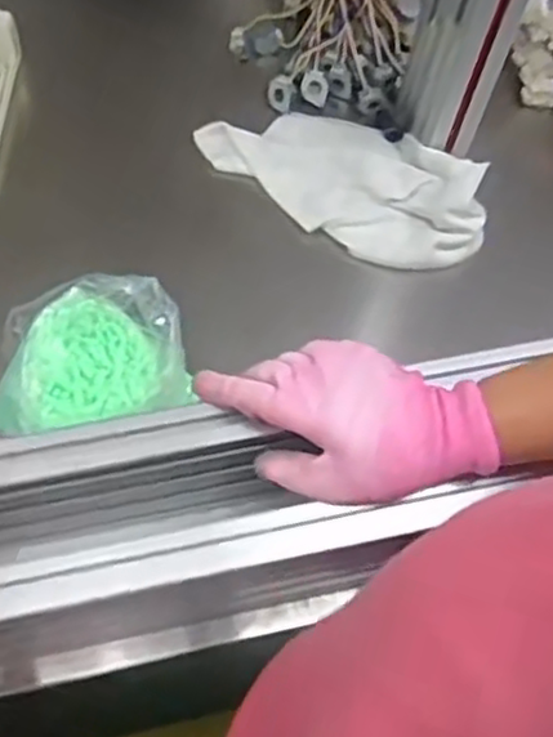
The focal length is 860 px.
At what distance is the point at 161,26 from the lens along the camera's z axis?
3.320 ft

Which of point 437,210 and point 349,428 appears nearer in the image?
point 349,428

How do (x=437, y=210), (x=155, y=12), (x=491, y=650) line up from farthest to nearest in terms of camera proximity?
1. (x=155, y=12)
2. (x=437, y=210)
3. (x=491, y=650)

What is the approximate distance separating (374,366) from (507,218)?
0.442 m

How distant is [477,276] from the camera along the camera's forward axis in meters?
0.902

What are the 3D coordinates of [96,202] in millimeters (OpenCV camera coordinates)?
(-189, -173, 884)

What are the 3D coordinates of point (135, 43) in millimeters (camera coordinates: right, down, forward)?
(-171, -396, 1027)

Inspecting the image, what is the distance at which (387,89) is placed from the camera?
2.691 feet

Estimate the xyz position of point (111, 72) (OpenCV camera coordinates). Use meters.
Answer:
(-0.205, -0.367, 1.047)

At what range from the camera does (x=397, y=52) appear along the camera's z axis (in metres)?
0.818

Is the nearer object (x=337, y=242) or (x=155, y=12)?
(x=337, y=242)

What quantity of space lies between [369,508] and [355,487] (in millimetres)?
14

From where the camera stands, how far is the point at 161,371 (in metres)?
0.579

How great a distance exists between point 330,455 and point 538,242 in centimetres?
49.8

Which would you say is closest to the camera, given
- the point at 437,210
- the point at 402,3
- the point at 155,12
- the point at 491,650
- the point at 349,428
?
the point at 491,650

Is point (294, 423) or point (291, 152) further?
point (291, 152)

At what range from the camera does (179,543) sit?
0.488 m

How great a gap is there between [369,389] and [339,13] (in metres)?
0.475

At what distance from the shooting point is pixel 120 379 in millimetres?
584

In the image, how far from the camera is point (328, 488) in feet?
1.598

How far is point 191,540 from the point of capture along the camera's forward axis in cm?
48.9

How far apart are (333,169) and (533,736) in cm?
56.4

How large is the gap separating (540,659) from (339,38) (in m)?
0.668
